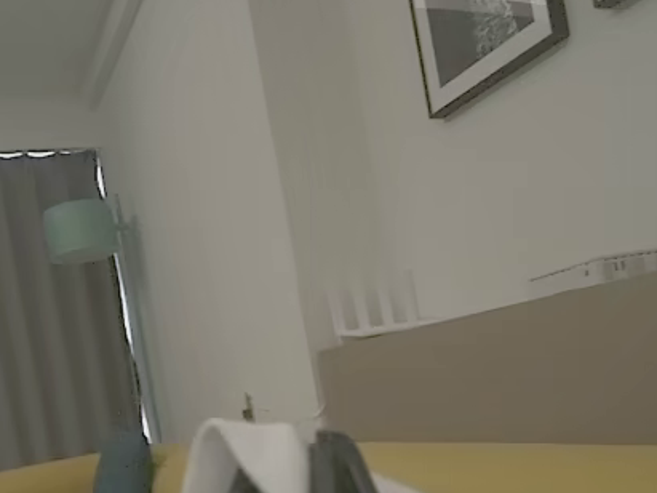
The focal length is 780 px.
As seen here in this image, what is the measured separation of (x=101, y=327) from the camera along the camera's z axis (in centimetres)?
369.6

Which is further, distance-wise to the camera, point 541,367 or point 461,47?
point 461,47

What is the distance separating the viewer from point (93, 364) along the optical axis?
363.6cm

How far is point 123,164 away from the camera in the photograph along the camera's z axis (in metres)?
3.470

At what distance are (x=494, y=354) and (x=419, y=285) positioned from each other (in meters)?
0.705

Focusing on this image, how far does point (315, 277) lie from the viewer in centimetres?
200.0

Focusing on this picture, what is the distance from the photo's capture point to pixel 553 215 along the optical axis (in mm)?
1584

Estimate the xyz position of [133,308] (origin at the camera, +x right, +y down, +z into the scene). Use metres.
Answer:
(-0.898, 0.285, 3.578)

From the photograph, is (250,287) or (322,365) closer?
(322,365)

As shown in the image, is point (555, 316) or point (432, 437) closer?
point (555, 316)

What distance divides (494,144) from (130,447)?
4.539 ft

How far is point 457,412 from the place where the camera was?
4.613 ft

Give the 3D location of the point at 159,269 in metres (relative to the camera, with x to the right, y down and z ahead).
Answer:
(-0.673, 0.096, 3.119)

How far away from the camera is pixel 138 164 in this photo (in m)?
3.273

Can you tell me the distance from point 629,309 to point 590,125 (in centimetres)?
53.7

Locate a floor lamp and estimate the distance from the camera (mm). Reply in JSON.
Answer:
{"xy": [77, 229], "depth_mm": 3220}

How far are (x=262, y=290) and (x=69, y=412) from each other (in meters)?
1.810

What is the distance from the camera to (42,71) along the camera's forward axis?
11.889 ft
